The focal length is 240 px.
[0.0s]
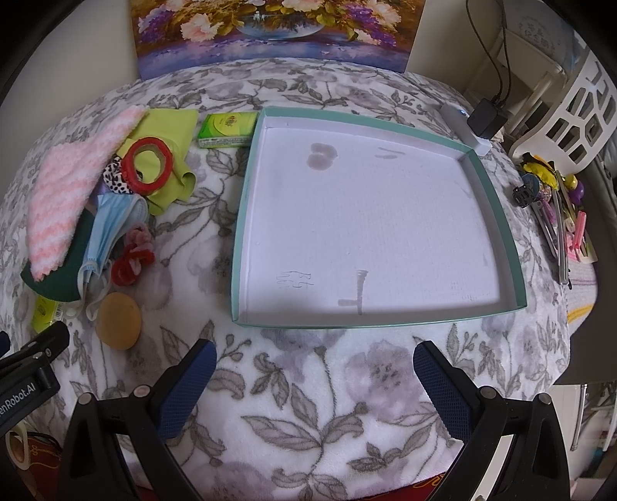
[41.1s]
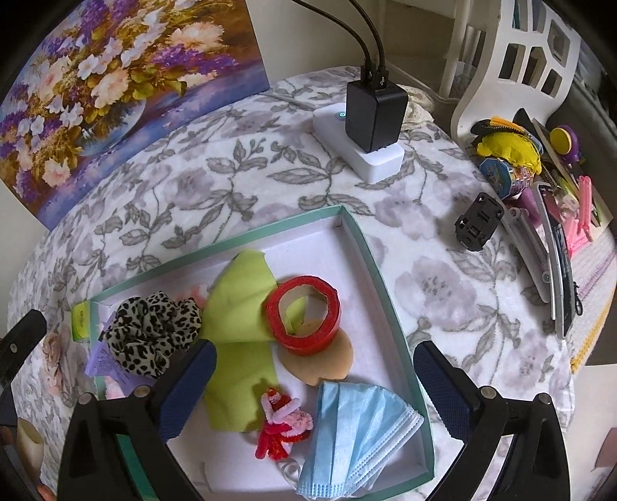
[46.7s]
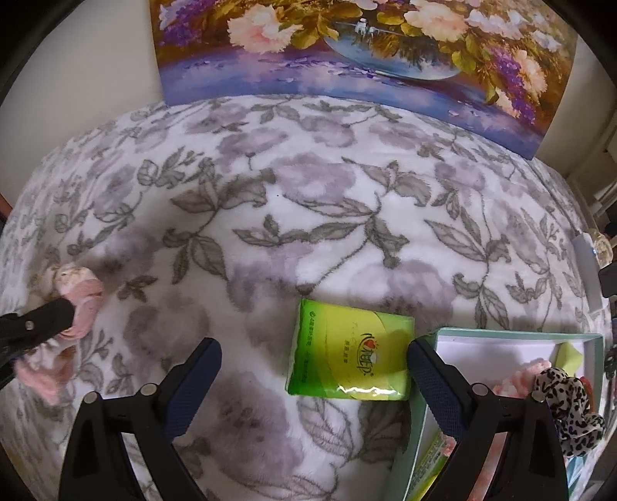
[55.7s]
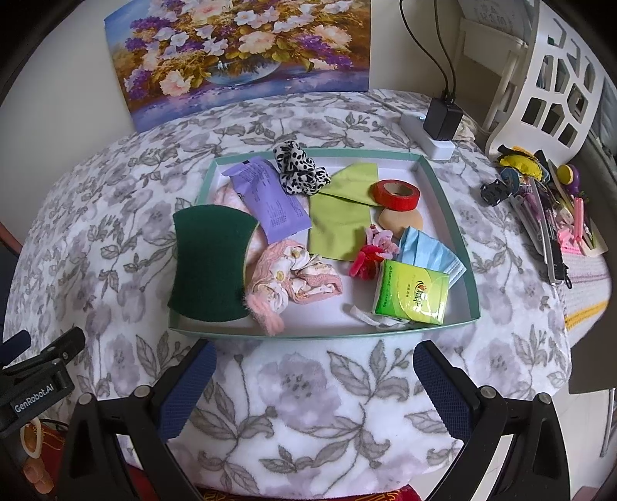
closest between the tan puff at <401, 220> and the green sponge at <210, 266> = The green sponge
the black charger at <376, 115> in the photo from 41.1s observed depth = 156 mm
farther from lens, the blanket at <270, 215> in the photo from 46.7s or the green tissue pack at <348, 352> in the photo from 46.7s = The blanket
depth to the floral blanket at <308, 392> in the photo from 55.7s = 186 mm
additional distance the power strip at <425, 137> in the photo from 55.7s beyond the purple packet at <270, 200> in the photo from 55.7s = 103 mm
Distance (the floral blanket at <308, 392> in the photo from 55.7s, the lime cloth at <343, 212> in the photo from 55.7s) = 189 mm
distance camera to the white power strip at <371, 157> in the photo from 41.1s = 203 mm
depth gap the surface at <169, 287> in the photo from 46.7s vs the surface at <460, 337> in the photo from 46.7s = 22 mm
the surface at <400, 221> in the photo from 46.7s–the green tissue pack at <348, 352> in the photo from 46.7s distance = 108 mm
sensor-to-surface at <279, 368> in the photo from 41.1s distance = 171 mm
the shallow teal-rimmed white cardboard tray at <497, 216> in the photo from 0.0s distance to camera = 227 mm
